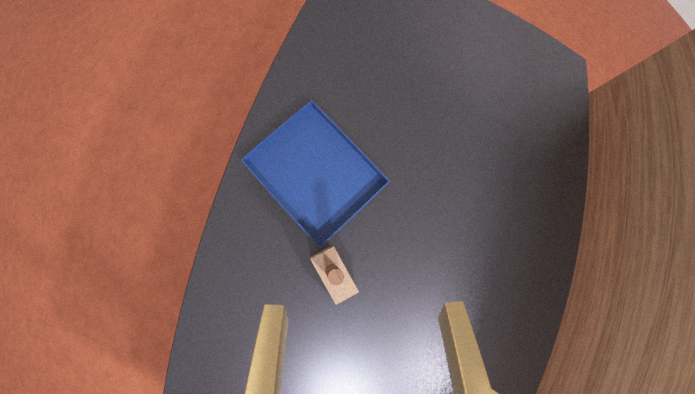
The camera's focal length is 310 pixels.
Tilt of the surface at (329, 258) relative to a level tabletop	0°
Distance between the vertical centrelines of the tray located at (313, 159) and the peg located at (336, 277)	12.6 cm
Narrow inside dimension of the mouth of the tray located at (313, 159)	12.1 cm
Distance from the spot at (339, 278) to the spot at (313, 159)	18.1 cm
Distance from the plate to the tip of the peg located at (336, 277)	6.7 cm
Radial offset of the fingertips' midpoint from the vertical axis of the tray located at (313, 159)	12.1 cm
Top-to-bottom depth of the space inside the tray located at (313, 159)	1.4 cm
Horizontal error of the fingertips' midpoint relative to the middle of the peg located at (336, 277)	0.5 cm
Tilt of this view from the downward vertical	10°
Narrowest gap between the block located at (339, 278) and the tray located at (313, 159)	0.5 cm
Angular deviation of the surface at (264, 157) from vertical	90°
